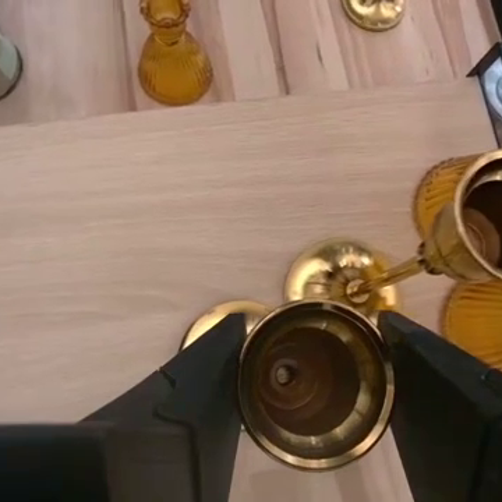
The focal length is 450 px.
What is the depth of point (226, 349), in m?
0.08
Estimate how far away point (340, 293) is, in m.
0.25
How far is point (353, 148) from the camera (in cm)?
27.6
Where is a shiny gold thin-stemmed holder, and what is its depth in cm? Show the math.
Position in the image: (314, 379)
Endpoints: (243, 415), (369, 319)
Size in pixels = √((369 − 243)² + (415 − 319)²) = 158 px
Physical size ≈ 3.1 cm
Distance from the camera = focal length × physical size ÷ size in pixels = 450 × 3.1 ÷ 158 = 8.8 cm
